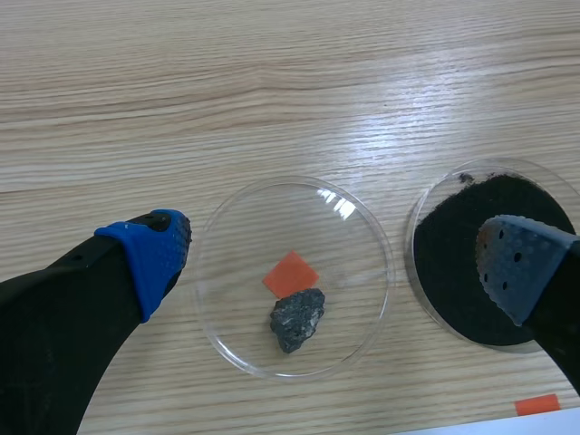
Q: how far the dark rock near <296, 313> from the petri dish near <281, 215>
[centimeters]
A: Around 4.9 centimeters.
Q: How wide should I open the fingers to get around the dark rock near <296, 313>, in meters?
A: Best guess: 0.024 meters.
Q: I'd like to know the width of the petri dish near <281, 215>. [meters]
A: I'd say 0.095 meters.
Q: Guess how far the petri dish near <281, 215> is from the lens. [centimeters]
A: About 17.5 centimeters.
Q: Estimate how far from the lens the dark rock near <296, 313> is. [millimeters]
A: About 150 millimeters.
